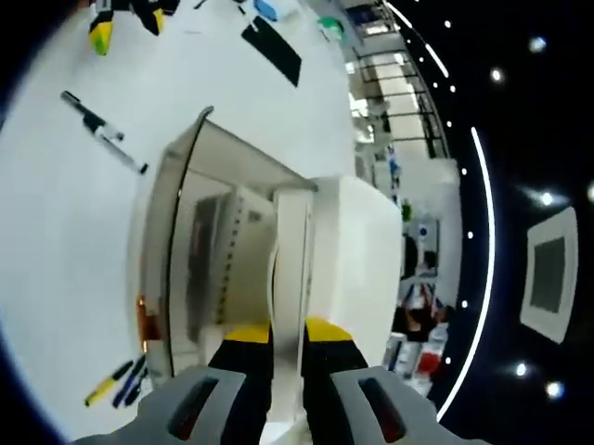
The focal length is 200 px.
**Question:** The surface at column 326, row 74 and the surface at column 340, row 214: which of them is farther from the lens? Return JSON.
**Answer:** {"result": "surface at column 326, row 74"}

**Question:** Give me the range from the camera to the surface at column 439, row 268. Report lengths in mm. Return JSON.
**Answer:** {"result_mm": 3825}

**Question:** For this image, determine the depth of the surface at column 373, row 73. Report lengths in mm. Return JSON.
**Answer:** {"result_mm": 4598}

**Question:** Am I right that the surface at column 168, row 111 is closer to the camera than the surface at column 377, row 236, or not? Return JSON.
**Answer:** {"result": false}

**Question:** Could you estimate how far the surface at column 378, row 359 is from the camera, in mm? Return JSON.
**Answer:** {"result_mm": 205}

